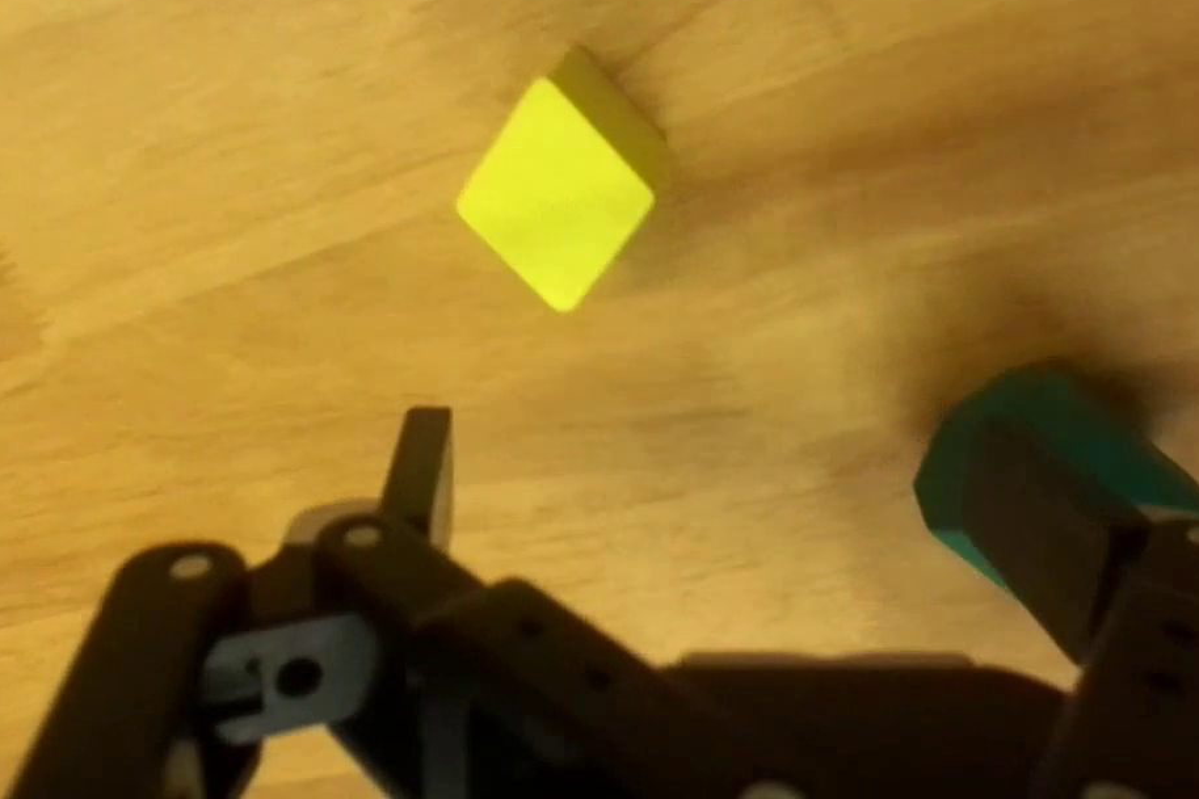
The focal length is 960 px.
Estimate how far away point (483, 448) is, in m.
0.23
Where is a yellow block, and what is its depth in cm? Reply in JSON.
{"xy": [555, 197], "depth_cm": 16.6}
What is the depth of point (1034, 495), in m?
0.14
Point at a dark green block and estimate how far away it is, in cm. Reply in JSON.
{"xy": [1080, 425], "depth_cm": 17.5}
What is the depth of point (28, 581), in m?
0.28
